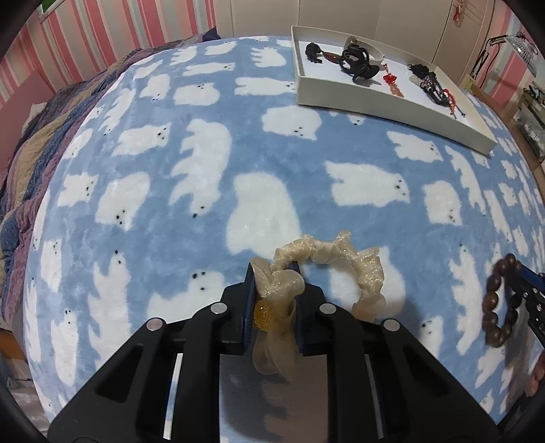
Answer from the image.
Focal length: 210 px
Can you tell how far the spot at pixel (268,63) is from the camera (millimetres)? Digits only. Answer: 236
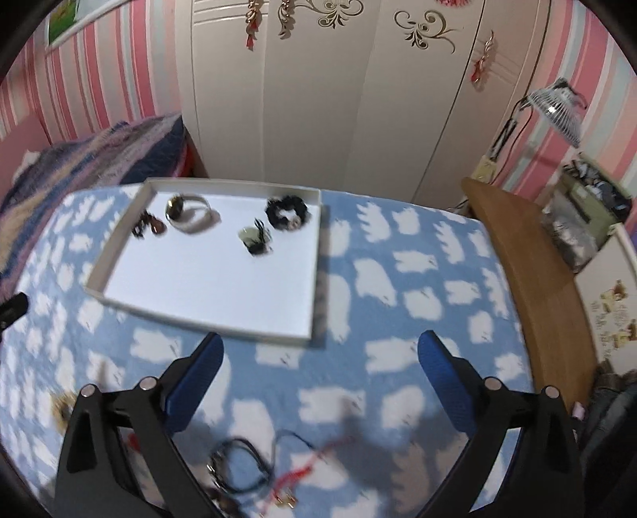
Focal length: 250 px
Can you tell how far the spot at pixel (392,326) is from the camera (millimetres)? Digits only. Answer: 298
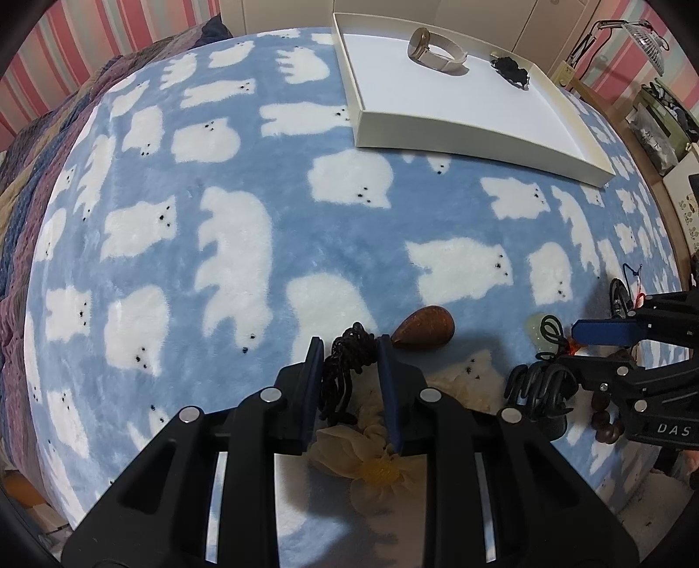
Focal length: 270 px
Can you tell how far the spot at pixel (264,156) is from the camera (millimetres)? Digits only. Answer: 165
